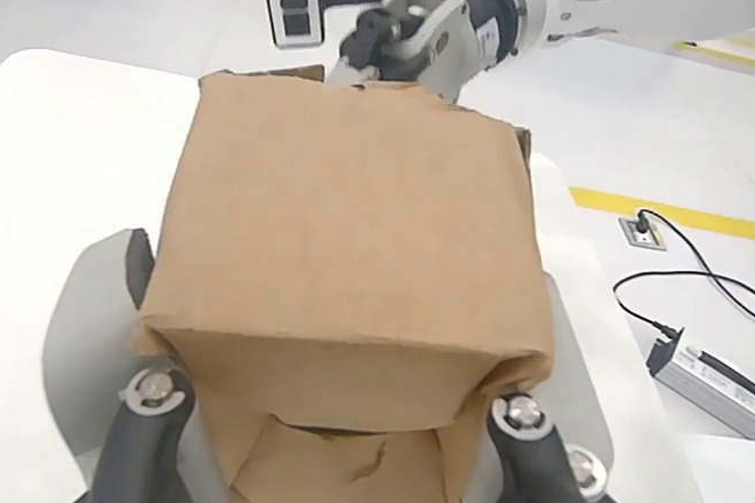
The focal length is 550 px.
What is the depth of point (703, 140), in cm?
216.0
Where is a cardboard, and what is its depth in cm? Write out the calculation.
Position in the image: (348, 282)
Edges: (150, 282), (550, 323)
Size in pixels = √((550 − 150)² + (323 − 282)²) = 402 px
Actual size ≈ 7.1 cm
Depth = focal length × actual size / size in pixels = 550 × 7.1 / 402 = 9.7 cm
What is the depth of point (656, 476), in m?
0.363
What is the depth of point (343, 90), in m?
0.126
